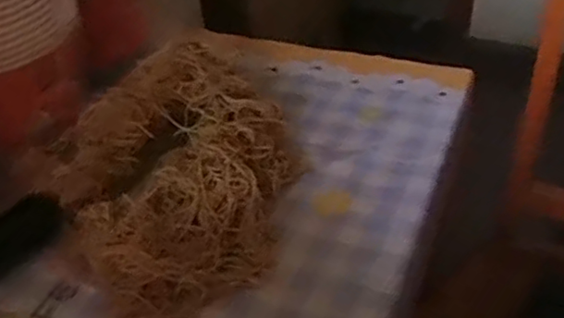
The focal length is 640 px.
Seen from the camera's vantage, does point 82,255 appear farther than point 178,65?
No

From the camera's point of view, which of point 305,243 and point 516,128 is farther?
point 516,128

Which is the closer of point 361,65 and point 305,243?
point 305,243

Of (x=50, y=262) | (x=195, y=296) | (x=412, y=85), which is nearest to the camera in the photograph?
(x=195, y=296)

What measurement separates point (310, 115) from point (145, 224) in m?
0.274

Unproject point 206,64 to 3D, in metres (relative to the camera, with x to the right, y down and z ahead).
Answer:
(-0.087, -0.110, 0.743)

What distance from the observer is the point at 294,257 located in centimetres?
58.8

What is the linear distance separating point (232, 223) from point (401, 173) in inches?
7.85

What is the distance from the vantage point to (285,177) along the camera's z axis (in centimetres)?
64.6

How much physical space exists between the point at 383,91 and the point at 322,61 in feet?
0.337

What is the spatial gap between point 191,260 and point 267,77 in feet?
1.128

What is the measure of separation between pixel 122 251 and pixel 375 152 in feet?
1.004

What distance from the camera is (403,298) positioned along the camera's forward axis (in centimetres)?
55.9

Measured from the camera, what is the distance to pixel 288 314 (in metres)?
0.545

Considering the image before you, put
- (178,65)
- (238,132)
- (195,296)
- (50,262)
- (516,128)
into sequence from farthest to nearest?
(516,128)
(178,65)
(238,132)
(50,262)
(195,296)

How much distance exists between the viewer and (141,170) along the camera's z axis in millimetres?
653

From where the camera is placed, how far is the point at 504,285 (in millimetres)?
894

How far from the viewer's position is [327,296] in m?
0.561

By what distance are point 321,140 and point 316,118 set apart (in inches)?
1.84

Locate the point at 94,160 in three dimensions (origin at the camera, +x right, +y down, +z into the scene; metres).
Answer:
(-0.184, 0.001, 0.639)

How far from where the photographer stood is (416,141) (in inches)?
27.93

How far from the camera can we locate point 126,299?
532 mm

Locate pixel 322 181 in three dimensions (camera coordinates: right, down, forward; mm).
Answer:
(43, 24, 672)
